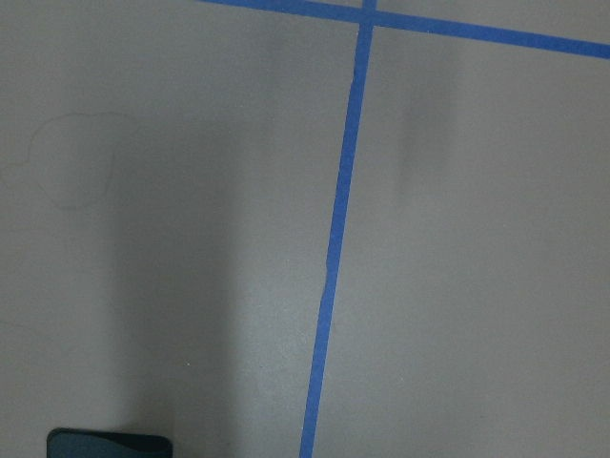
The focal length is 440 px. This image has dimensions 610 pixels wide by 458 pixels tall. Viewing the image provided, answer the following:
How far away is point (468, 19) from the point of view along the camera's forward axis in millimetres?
309

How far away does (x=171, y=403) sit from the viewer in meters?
0.340

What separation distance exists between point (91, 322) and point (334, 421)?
0.657 feet

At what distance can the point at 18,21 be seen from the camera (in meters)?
0.304

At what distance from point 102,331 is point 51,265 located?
0.061 metres

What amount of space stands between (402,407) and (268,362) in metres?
0.111

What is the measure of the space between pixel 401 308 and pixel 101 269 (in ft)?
0.743

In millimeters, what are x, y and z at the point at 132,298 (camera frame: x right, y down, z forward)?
(-130, 53, 329)

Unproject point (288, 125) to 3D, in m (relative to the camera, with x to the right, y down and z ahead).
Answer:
(-0.012, -0.073, 0.315)

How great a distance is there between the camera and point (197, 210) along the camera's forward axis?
32.2 cm

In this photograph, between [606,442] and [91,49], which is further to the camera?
[606,442]

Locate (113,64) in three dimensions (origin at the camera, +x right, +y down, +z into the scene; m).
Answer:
(-0.134, -0.114, 0.308)

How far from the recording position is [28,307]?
12.95 inches

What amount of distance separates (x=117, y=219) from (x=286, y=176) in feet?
0.419

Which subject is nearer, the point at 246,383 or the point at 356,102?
the point at 356,102

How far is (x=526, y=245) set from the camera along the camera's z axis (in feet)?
1.080

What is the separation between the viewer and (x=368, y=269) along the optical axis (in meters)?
0.329

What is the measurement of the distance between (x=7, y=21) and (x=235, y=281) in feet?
0.795

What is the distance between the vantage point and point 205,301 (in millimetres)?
330

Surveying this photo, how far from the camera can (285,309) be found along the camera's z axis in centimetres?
33.2

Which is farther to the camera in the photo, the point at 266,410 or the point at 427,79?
the point at 266,410
